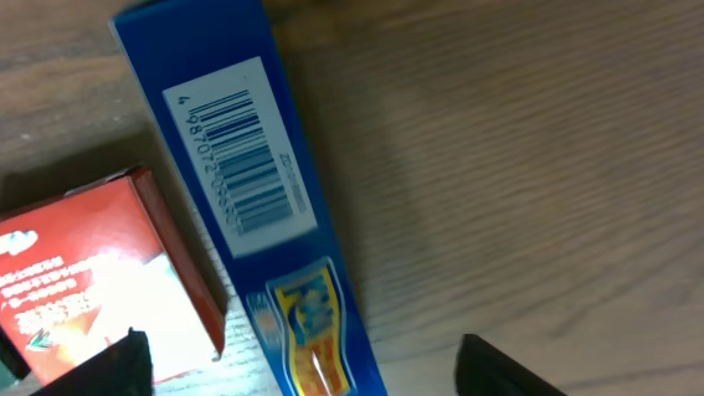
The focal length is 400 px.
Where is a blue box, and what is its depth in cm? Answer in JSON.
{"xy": [195, 39], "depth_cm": 13.8}
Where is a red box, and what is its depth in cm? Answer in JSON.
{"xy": [78, 270], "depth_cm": 15.3}
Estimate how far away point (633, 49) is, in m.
0.182
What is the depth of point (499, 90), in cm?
18.0
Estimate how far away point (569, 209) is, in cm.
20.2
